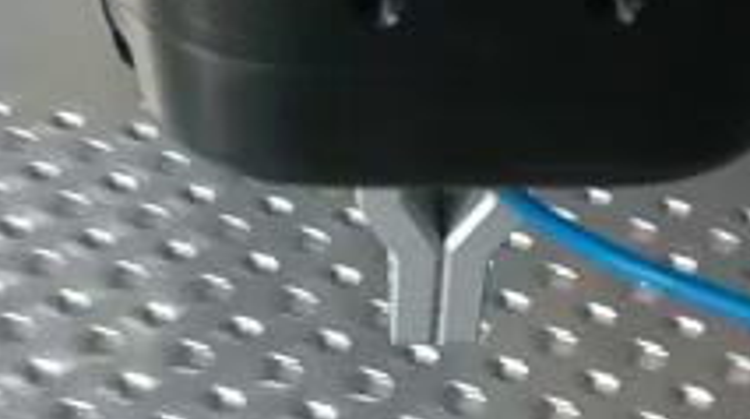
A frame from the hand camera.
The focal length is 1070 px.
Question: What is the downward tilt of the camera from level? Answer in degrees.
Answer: About 45 degrees

